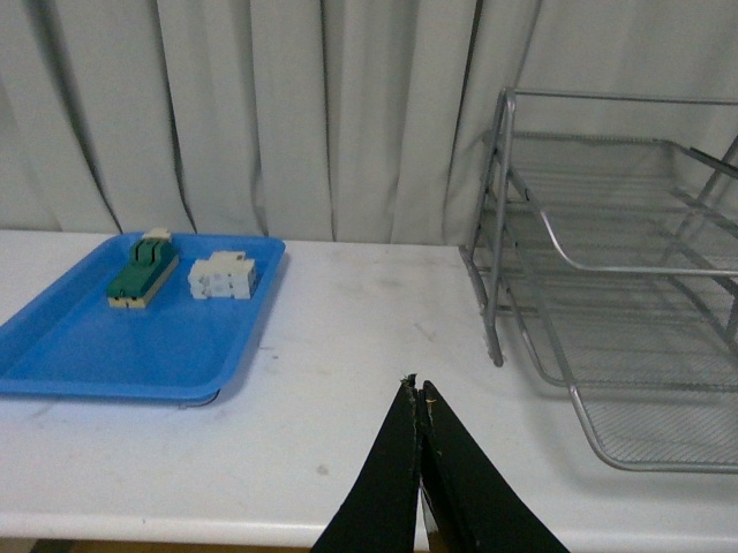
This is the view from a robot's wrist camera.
which is nearer, the flat blue tray near <69, 358> or the green-topped beige block near <142, 266>
Options: the flat blue tray | the green-topped beige block
the flat blue tray
How wide must the gripper open to fit around the white block near <223, 277>?
Options: 2 inches | 3 inches | 1 inch
3 inches
Now find how far the white block near <223, 277> is from the flat blue tray near <69, 358>.
Options: 5 inches | 11 inches | 7 inches | 16 inches
7 inches
